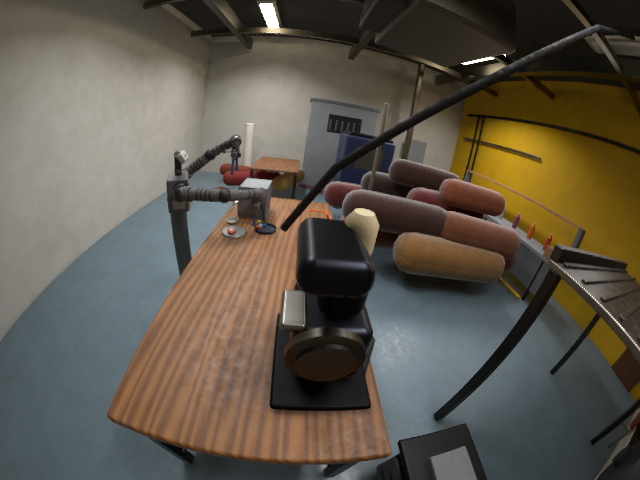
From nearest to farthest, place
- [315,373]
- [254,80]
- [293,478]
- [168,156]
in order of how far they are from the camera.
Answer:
[315,373] → [293,478] → [168,156] → [254,80]

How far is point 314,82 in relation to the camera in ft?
19.620

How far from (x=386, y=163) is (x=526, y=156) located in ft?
11.711

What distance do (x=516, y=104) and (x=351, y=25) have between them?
178.94 inches

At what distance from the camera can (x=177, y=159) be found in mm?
1614

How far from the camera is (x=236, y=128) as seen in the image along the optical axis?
21.167 ft

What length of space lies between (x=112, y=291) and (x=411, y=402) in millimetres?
3225

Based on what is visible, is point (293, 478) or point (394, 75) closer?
point (293, 478)

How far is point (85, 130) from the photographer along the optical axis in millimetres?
2034

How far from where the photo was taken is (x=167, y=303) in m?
1.006

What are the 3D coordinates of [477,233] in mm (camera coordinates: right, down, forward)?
(1978, -82, 2611)

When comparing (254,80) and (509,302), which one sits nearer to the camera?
(509,302)

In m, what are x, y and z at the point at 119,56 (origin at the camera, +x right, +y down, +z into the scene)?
(-3.197, -2.926, 2.106)

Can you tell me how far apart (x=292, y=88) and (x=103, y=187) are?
5508mm

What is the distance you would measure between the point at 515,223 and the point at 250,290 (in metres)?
4.799

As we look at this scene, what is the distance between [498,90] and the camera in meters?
4.616

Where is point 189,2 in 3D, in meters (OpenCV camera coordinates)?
(-2.639, -4.803, 2.685)

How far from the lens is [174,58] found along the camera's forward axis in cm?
368.1

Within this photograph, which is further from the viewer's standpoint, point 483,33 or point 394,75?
point 394,75

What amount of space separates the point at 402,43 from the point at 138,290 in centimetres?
485.5

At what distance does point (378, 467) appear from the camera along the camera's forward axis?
37.91 inches

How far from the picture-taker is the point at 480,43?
180.5 centimetres

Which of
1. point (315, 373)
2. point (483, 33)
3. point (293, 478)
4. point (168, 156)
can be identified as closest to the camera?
point (315, 373)
